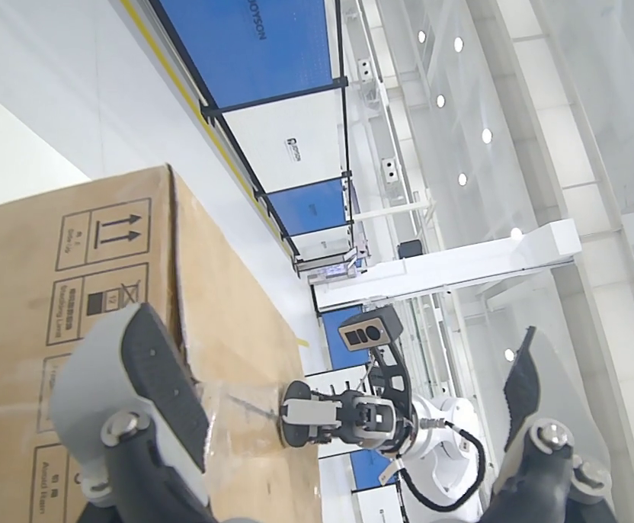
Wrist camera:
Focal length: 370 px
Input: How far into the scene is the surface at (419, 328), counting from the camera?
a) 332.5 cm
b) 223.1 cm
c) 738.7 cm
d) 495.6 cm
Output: c) 738.7 cm
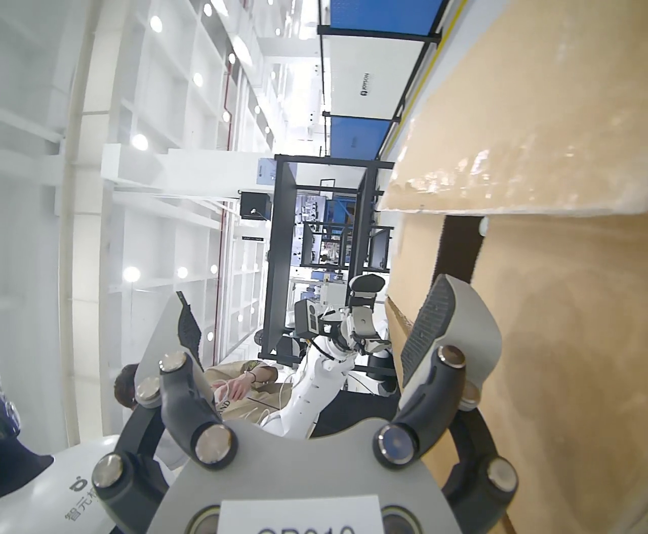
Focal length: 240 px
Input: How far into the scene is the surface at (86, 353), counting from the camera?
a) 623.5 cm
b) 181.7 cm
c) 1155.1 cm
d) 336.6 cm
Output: d) 336.6 cm
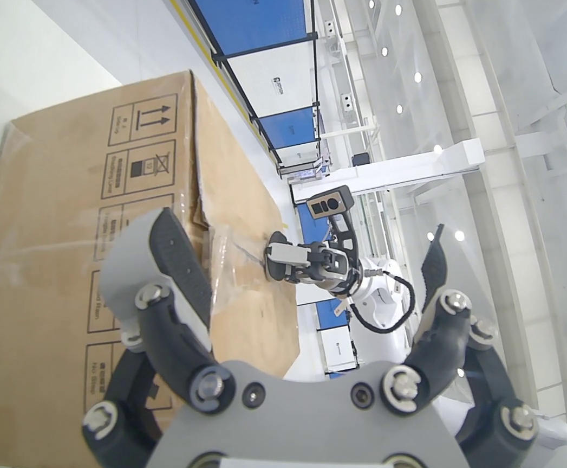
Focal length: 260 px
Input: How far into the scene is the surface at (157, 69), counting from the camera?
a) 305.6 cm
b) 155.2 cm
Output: b) 155.2 cm
